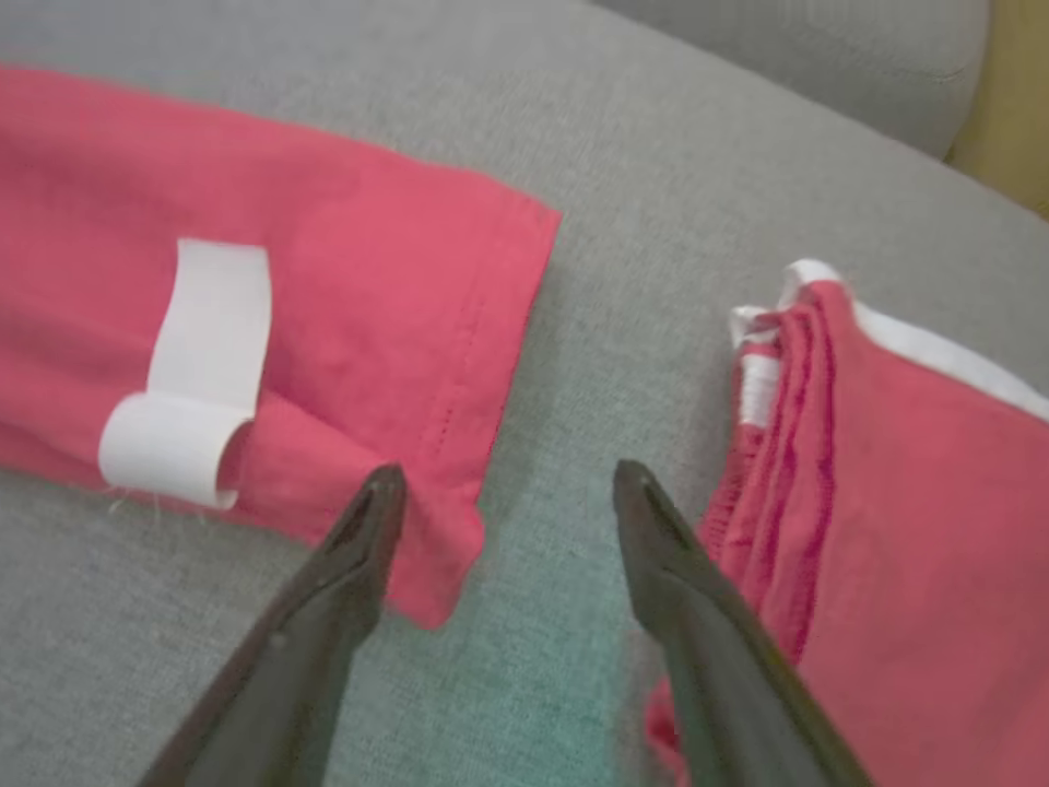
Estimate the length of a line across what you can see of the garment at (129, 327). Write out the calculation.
Actual size ≈ 10.3 cm
Opposite edges: (88, 487), (188, 103)
Apparent size = √((188 − 88)² + (487 − 103)²) = 397 px
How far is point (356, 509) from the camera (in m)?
0.092
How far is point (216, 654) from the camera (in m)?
0.126
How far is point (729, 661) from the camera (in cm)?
6.6
